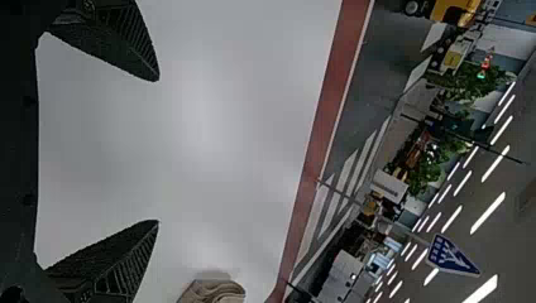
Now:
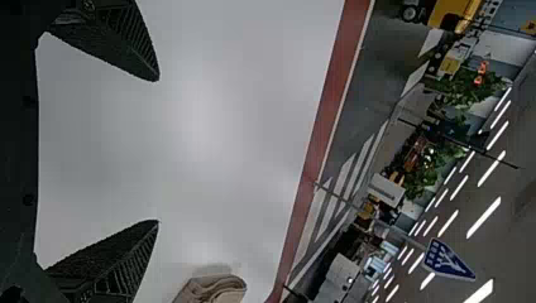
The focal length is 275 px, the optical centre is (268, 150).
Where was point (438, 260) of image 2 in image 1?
[441, 256]
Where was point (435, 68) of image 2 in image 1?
[438, 63]
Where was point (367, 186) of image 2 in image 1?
[369, 182]
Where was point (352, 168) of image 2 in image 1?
[354, 165]
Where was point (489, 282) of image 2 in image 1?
[494, 277]
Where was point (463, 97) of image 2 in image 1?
[466, 92]
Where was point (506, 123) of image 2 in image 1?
[510, 117]
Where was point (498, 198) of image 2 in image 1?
[502, 193]
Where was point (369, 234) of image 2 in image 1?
[372, 230]
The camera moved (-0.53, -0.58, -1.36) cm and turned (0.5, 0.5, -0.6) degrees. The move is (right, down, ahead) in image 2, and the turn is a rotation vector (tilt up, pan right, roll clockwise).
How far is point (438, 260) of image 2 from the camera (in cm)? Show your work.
Same point in image 1: (441, 256)
Lens distortion: small
Without the rotation = (441, 256) rotated by (-0.5, -0.5, 0.6) degrees = (437, 260)
Disparity in x = 437 − 438 = -1 px, too small to triangulate
Depth ≈ 281.3 cm
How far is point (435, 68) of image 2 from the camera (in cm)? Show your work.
Same point in image 1: (438, 63)
Lens distortion: small
Without the rotation = (438, 63) rotated by (-0.5, -0.5, 0.6) degrees = (435, 68)
Disparity in x = 435 − 435 = 0 px, too small to triangulate
Depth ≈ 706.4 cm
